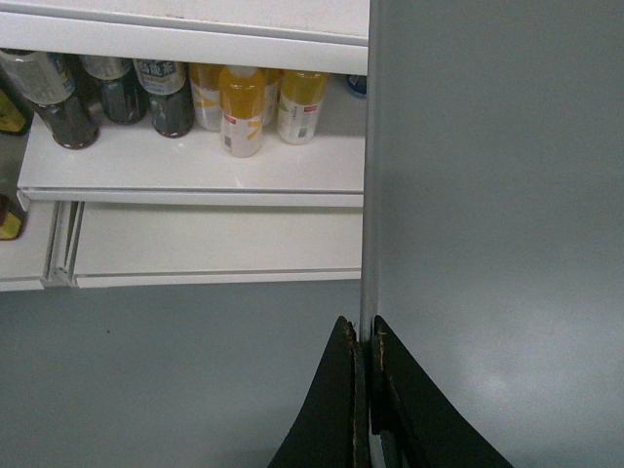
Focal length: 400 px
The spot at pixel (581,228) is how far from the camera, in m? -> 0.124
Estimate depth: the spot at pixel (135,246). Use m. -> 0.833
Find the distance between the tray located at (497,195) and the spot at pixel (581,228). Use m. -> 0.029
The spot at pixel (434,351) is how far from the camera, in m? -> 0.108
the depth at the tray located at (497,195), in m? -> 0.123
